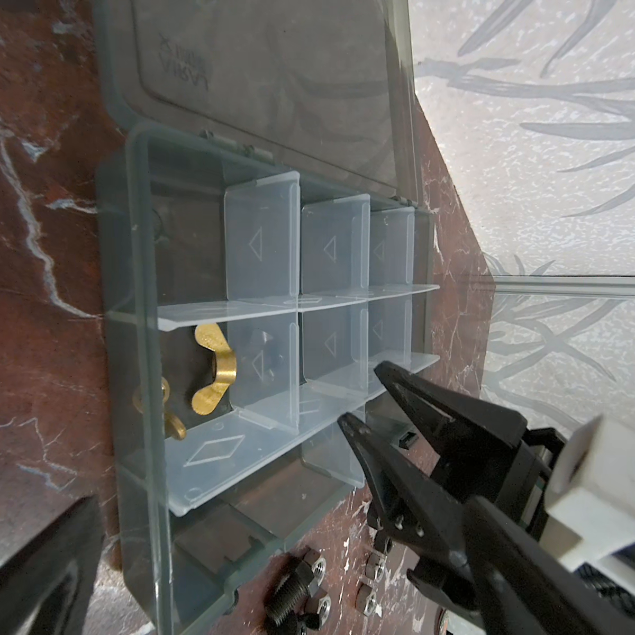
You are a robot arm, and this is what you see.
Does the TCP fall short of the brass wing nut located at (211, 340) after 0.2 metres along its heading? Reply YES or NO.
NO
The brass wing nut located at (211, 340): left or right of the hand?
left
